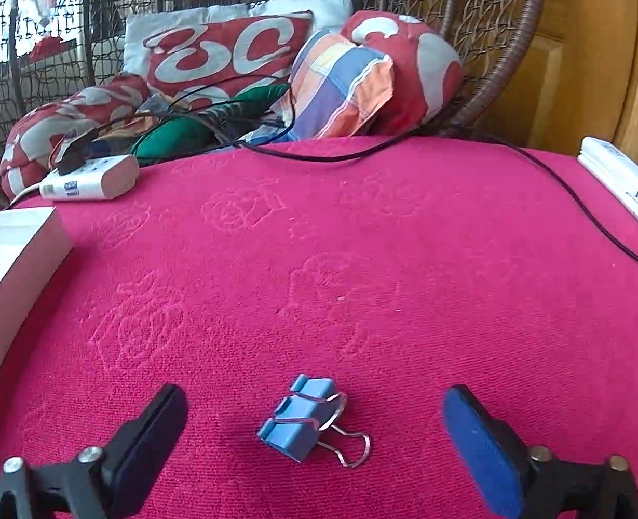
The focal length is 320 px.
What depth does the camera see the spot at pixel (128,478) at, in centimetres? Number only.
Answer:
5.7
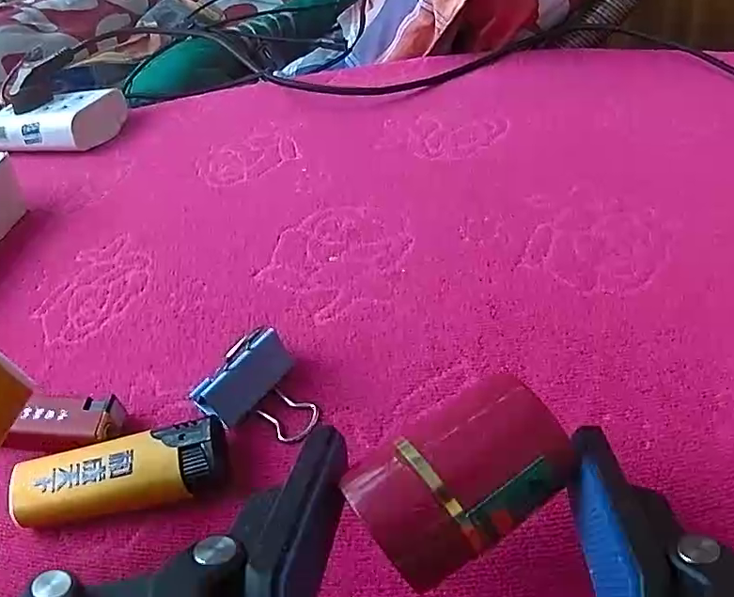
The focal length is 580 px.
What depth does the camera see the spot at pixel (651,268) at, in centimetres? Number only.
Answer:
19.4
